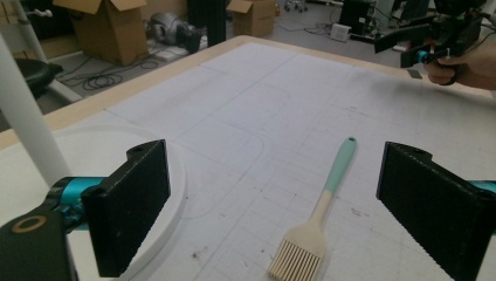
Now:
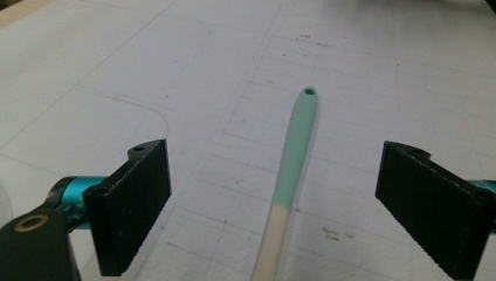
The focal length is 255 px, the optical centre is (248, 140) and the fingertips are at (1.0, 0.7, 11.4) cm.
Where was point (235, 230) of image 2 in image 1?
[301, 199]
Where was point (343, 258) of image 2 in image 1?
[361, 224]
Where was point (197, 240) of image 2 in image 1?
[279, 199]
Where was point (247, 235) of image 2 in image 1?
[307, 202]
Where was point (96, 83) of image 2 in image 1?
[221, 115]
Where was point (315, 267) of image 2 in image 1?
[344, 225]
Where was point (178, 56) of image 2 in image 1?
[269, 108]
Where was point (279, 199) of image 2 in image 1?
[327, 188]
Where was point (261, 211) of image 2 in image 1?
[316, 193]
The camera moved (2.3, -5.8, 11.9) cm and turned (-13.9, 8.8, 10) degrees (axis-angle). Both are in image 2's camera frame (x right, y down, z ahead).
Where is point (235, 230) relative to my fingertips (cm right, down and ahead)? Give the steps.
Match in image 1: (301, 199)
Lens distortion: small
Corrected for the turn = (301, 199) rotated by (13.9, -8.8, -10) degrees = (264, 129)
Disparity in y = 129 − 230 = -101 px
Pixels from centre = 129 − 140 = -11 px
Depth = (focal length × move down − pixels from centre × move ahead) ÷ disparity = (255 × (-5.8) − (-11) × 11.9) ÷ (-101) = (-1479 − (-130.9)) ÷ (-101) = -1348.1 ÷ (-101) = 13.3 cm
Right of the camera = (x − centre x) × depth ÷ focal length = (235 − 248) × 13.3 ÷ 255 = -0.7 cm
Down from the camera = (y − centre y) × depth ÷ focal length = (230 − 140) × 13.3 ÷ 255 = 4.7 cm
Offset = (right, down, depth) − fingertips = (-0.7, 4.7, 13.3) − (1.0, 0.7, 11.4) = (-1.7, 4.0, 1.9) cm
Between the fingers? no
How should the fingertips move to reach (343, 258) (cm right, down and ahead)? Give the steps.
Match in image 1: (361, 224)
Lens distortion: small
Corrected for the turn = (361, 224) rotated by (13.9, -8.8, -10) degrees = (320, 141)
Disparity in y = 141 − 258 = -117 px
Pixels from centre = 141 − 140 = 1 px
Depth = (focal length × move down − pixels from centre × move ahead) ÷ disparity = (255 × (-5.8) − 1 × 11.9) ÷ (-117) = (-1479 − 11.9) ÷ (-117) = -1490.9 ÷ (-117) = 12.7 cm
Right of the camera = (x − centre x) × depth ÷ focal length = (343 − 248) × 12.7 ÷ 255 = 4.7 cm
Down from the camera = (y − centre y) × depth ÷ focal length = (258 − 140) × 12.7 ÷ 255 = 5.9 cm
Offset = (right, down, depth) − fingertips = (4.7, 5.9, 12.7) − (1.0, 0.7, 11.4) = (3.7, 5.2, 1.3) cm
Between the fingers? no
